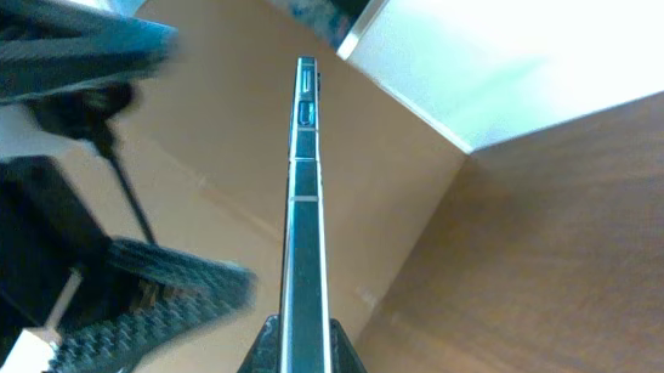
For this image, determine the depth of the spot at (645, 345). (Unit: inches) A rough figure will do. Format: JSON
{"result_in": 14}
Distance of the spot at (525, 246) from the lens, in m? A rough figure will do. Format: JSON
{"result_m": 0.58}
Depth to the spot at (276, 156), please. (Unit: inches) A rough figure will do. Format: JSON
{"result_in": 32}
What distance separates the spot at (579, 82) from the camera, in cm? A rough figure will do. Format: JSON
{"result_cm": 59}
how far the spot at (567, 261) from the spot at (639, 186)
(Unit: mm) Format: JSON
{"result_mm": 119}
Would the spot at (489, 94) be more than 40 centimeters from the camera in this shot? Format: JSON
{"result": true}
